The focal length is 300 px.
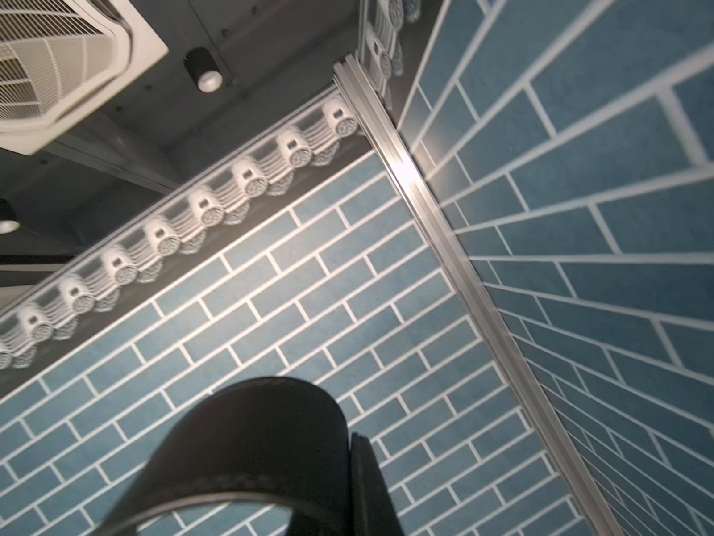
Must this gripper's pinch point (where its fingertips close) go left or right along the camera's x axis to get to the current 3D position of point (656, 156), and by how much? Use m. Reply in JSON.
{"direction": "right", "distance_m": 0.148}

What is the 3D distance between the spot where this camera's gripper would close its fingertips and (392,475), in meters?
0.491

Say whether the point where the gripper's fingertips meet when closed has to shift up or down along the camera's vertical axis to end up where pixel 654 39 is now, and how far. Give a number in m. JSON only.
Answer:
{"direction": "up", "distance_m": 0.137}

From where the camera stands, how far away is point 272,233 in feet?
1.572

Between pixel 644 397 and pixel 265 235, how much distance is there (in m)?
0.467

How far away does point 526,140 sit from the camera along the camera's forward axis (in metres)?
0.223

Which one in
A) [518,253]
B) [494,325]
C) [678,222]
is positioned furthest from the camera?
[494,325]

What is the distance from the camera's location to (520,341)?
0.448 meters

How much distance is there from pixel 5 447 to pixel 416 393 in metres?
0.722

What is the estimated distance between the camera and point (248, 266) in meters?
0.480

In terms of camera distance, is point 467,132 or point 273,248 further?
point 273,248

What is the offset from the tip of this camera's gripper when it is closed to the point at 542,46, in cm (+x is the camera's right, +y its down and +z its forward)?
(10.7, -16.4, 8.0)

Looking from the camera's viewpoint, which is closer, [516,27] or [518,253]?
[516,27]

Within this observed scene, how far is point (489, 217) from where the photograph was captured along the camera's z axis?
1.094 ft

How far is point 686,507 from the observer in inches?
12.29

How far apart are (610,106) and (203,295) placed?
50.9 cm

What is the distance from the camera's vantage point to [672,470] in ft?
0.974

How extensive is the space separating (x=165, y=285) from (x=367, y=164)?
0.378 m

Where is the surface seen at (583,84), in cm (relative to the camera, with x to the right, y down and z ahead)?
(11.5, -8.8, 16.6)

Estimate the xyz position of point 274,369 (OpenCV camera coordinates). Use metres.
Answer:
(-0.140, 0.158, 0.488)

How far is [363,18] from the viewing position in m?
0.351

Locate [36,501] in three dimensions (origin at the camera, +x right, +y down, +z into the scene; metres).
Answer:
(-0.569, 0.387, 0.477)

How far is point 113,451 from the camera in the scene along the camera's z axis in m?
0.482

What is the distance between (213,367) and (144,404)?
0.137 meters

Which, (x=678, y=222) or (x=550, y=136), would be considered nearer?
(x=678, y=222)

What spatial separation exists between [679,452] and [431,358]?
272 mm

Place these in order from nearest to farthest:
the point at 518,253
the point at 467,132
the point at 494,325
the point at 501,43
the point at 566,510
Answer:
1. the point at 501,43
2. the point at 467,132
3. the point at 518,253
4. the point at 494,325
5. the point at 566,510
